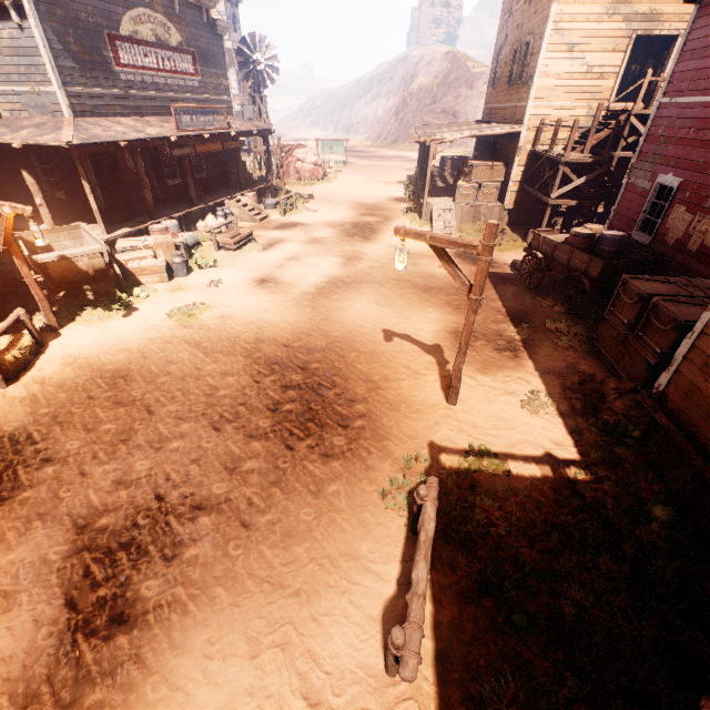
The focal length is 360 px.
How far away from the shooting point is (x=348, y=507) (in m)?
5.06

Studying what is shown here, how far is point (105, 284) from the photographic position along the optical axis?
36.6 feet

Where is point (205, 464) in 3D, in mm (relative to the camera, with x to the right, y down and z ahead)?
(-2369, 1735, 5637)

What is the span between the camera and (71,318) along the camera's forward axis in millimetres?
9336

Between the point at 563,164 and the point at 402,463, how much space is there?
1302 cm

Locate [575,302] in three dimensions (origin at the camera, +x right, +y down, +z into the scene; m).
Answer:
(6.63, -1.59, 10.70)

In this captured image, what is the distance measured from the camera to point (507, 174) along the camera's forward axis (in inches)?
672

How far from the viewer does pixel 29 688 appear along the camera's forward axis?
11.3 ft

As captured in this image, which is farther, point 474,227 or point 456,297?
point 474,227

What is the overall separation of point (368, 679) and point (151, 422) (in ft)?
16.9

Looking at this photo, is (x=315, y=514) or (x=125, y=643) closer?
(x=125, y=643)

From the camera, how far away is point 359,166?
115ft

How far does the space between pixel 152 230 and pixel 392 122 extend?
57.8 m

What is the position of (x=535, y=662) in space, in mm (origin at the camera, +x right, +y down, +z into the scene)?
(1854, 3166, 3650)

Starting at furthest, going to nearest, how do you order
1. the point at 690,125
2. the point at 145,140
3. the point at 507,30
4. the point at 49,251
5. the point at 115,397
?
1. the point at 507,30
2. the point at 145,140
3. the point at 49,251
4. the point at 690,125
5. the point at 115,397

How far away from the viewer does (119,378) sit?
7336 mm

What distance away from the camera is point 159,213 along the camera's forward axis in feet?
47.7

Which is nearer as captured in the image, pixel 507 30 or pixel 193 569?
pixel 193 569

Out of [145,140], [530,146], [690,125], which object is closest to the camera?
[690,125]

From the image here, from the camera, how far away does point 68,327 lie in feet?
29.5

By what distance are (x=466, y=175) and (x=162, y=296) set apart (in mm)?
14677

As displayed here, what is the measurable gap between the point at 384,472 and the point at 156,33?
19.3 m

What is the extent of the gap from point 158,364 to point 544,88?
17.8m
